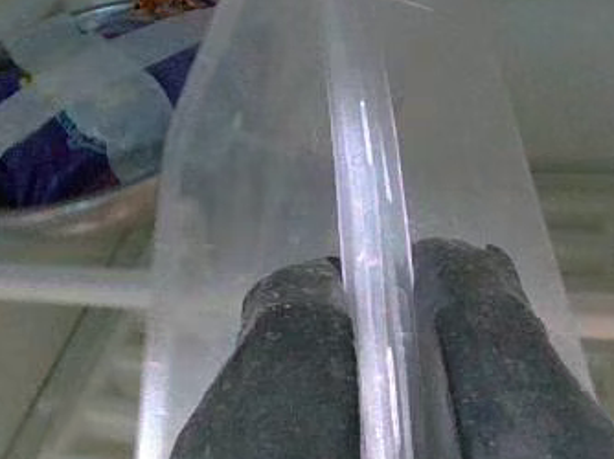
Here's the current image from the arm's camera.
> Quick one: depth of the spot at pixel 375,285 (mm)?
That's 75 mm.
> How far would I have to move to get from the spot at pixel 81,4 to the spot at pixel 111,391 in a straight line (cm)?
Somewhere around 23.4 cm.
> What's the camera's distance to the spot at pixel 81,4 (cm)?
Somewhere near 45.4 cm.
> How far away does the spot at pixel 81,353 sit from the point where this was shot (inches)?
I'd say 17.1 in.
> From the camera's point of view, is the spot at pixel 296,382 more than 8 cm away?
nope
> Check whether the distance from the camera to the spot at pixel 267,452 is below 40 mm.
nope
